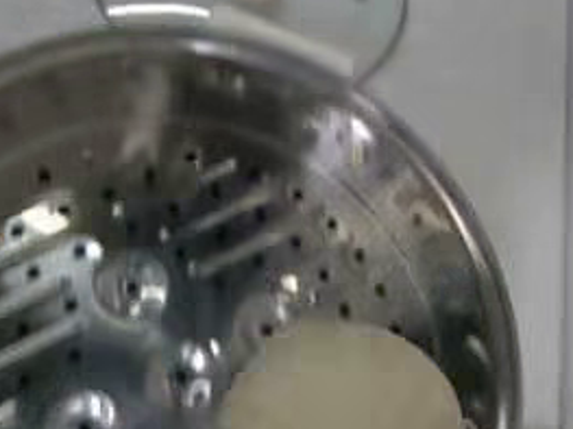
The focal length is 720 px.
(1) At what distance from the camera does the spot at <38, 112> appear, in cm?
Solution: approximately 35.1 centimeters
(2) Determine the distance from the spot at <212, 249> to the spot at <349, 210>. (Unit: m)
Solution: approximately 0.079 meters
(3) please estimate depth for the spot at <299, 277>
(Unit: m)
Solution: approximately 0.378 meters
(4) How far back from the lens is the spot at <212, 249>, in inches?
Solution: approximately 14.8 inches
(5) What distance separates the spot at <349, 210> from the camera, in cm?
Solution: approximately 39.5 centimeters
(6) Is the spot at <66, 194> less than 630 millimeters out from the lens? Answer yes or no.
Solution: yes
